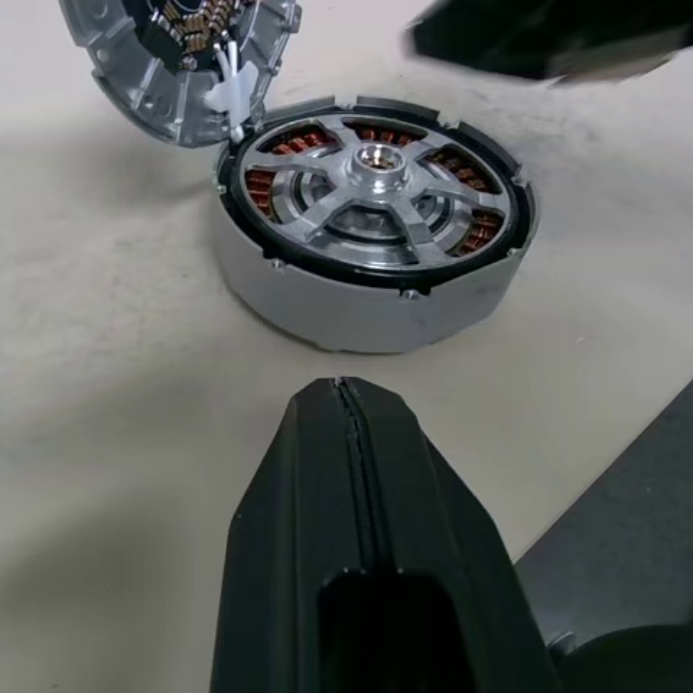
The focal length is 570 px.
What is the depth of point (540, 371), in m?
0.160
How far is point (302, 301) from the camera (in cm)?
15.4
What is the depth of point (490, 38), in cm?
13.4
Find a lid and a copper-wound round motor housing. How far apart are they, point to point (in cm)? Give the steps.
Lid: at (185, 68), depth ≈ 15.8 cm
Copper-wound round motor housing: at (374, 230), depth ≈ 16.1 cm
Difference in the image plane ≈ 7.0 cm
Depth difference = 16.1 − 15.8 = 0.3 cm
Distance = √(difference in the image plane² + depth difference²) = √(7.0² + 0.3²) = 7.0 cm
